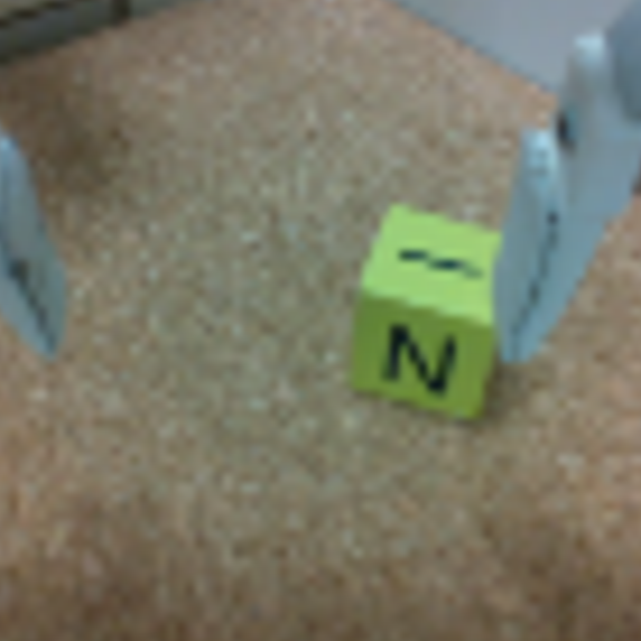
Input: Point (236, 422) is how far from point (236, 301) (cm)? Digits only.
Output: 4
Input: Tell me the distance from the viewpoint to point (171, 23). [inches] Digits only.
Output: 15
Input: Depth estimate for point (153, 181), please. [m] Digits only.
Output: 0.31
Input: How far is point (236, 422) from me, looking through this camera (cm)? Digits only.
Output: 24
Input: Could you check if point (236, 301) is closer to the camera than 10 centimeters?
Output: No
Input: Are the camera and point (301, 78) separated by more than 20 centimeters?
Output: Yes
